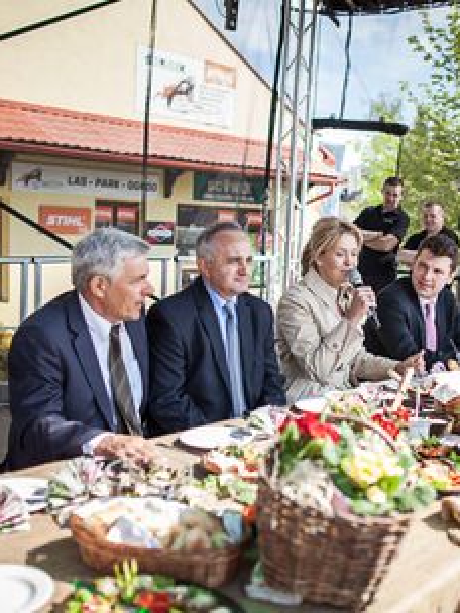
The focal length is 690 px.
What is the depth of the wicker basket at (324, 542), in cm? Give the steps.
Edges: (258, 495), (409, 530)
Real size ≈ 24.9 cm
Apparent size = √((409 - 258)² + (530 - 495)²) = 155 px
Depth = focal length · real size / apparent size = 690 · 24.9 / 155 = 110.8 cm
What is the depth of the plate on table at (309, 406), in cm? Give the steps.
Edges: (292, 405), (326, 405)
Real size ≈ 12.1 cm
Apparent size = 326 - 292 = 34 px
Depth = focal length · real size / apparent size = 690 · 12.1 / 34 = 245.6 cm
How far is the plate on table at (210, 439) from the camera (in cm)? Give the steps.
Edges: (176, 443), (253, 431)
Real size ≈ 23.6 cm
Apparent size = √((253 - 176)² + (443 - 431)²) = 78 px
Depth = focal length · real size / apparent size = 690 · 23.6 / 78 = 208.8 cm
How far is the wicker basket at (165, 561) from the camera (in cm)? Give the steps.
Edges: (72, 540), (235, 570)
Real size ≈ 28.4 cm
Apparent size = √((235 - 72)² + (570 - 540)²) = 166 px
Depth = focal length · real size / apparent size = 690 · 28.4 / 166 = 118.0 cm
